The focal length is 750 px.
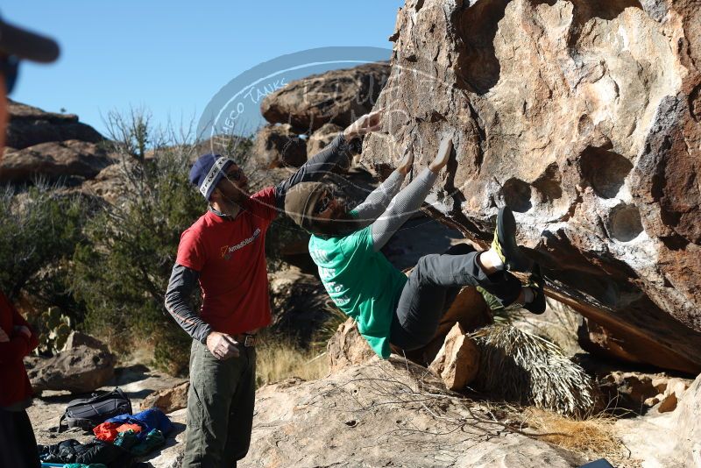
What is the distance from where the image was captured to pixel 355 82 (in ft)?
42.3

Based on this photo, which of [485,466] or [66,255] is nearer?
[485,466]

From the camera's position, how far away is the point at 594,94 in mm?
4227

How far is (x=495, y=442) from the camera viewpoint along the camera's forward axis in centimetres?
543

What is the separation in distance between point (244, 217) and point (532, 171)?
183 cm

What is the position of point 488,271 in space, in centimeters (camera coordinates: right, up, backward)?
(77, -21, -418)

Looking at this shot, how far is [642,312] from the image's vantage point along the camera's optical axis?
16.4 feet

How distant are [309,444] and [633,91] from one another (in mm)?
3530

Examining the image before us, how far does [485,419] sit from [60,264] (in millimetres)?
11743

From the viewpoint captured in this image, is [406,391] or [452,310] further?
[452,310]

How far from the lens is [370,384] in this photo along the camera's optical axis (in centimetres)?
661

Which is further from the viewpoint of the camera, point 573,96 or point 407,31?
point 407,31

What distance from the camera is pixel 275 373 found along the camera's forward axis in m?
10.1

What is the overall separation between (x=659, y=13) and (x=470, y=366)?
12.7 feet

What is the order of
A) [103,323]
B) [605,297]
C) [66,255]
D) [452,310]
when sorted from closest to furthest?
[605,297] → [452,310] → [103,323] → [66,255]

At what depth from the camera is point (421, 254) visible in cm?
1400

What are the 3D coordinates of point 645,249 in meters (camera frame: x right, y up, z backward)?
(1.65, -0.09, -4.21)

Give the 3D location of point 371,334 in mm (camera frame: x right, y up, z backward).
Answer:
(137, -665, -4996)

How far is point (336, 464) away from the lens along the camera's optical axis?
551 cm

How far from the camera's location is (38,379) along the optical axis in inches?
396

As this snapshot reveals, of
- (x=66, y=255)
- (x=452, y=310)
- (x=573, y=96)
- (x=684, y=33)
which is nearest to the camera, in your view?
(x=684, y=33)

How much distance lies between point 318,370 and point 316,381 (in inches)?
81.1

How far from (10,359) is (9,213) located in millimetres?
13801
